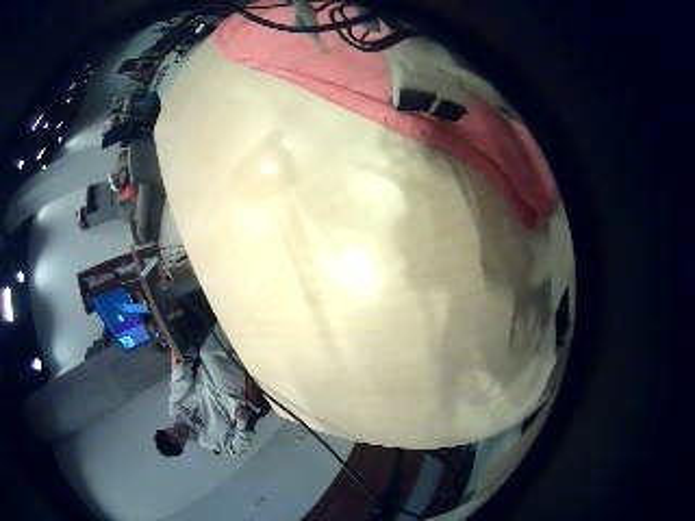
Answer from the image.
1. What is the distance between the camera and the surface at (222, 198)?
15.3 cm
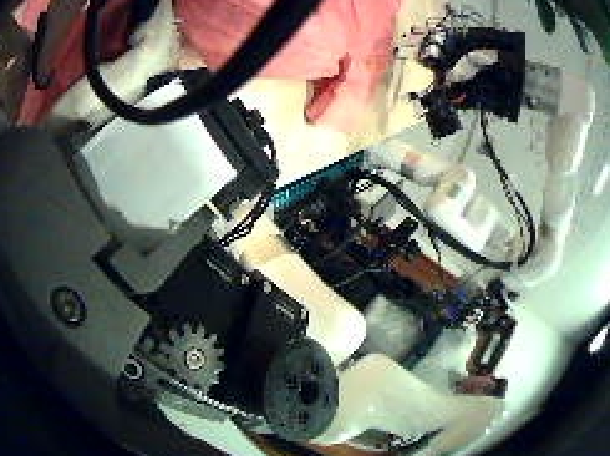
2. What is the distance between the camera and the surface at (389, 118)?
42.3 cm
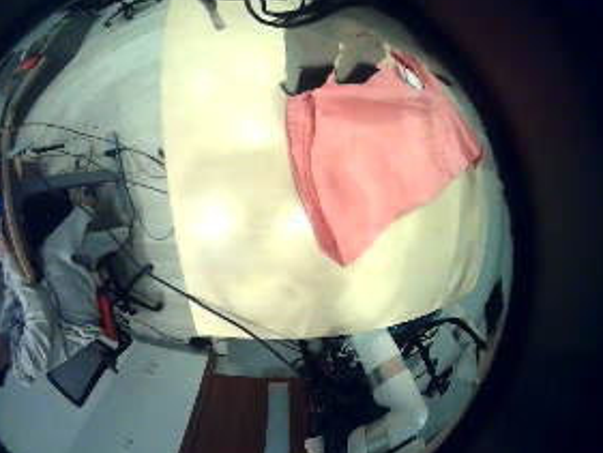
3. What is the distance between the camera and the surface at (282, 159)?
19.7 cm
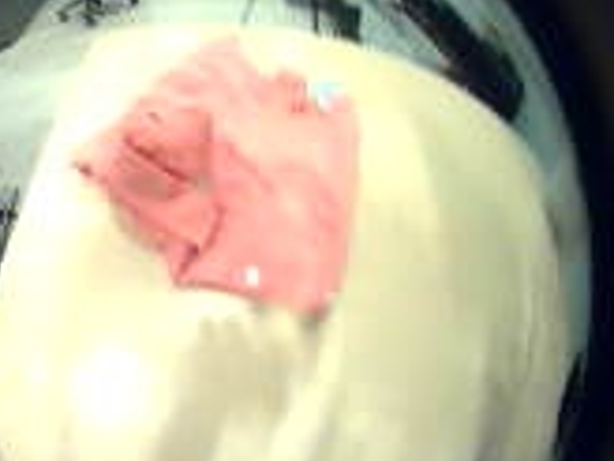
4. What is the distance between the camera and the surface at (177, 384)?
22.7 cm
